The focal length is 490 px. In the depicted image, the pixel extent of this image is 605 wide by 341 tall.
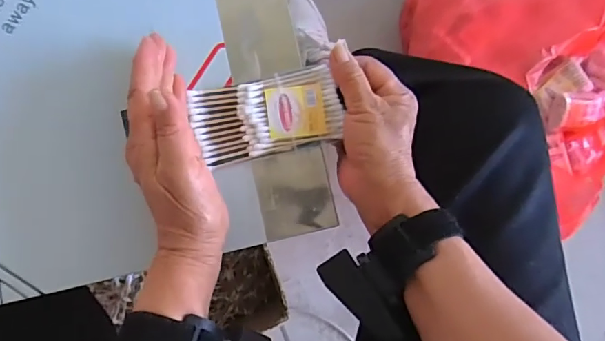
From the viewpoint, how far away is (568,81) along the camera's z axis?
0.73 metres

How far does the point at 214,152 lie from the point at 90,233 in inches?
4.59

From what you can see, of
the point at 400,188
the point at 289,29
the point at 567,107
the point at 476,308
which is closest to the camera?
the point at 476,308

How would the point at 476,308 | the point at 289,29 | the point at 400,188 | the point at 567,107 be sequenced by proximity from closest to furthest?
the point at 476,308, the point at 400,188, the point at 289,29, the point at 567,107

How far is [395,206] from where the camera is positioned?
1.115ft

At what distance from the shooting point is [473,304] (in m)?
0.30

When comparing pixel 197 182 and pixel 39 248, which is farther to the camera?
pixel 39 248

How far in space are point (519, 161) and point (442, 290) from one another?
144mm

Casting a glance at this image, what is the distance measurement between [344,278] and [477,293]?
9.2cm

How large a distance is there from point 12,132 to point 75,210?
7.7 centimetres

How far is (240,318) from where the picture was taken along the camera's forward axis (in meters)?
0.77

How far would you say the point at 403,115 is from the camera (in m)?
0.36

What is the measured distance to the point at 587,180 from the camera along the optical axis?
0.70m

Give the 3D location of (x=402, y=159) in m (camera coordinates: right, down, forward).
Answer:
(0.068, -0.008, 0.355)

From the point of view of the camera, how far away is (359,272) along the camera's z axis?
13.95 inches

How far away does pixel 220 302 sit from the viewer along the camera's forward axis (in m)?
0.75

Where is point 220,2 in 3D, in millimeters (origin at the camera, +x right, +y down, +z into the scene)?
(-67, -135, 383)

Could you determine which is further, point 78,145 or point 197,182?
point 78,145

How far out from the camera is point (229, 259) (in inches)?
30.04

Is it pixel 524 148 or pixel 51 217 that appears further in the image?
pixel 524 148

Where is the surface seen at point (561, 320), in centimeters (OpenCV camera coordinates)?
(17.8, 10.4, 36.7)

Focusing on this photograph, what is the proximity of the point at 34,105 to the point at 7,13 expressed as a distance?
0.07m

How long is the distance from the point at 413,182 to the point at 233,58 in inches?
6.56
